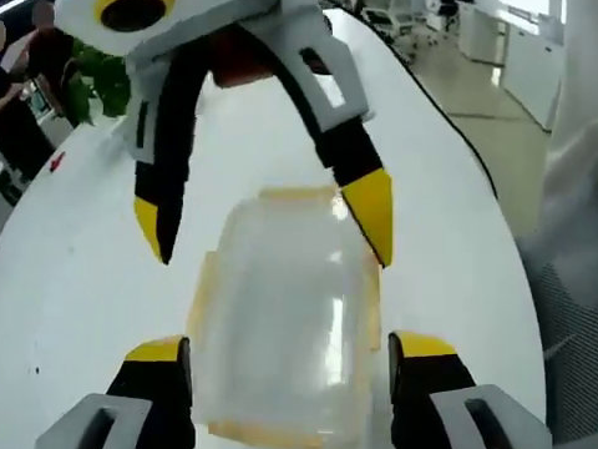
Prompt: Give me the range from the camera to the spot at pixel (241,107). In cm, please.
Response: 47.3 cm.

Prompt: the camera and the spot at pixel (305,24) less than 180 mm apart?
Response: Yes.

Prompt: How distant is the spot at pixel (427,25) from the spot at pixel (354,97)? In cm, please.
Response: 457.0 cm.

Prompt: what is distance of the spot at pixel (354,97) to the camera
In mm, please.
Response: 92 mm.

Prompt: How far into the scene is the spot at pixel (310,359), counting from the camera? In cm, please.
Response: 20.0 cm.

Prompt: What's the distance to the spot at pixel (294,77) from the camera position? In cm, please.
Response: 9.1 cm.

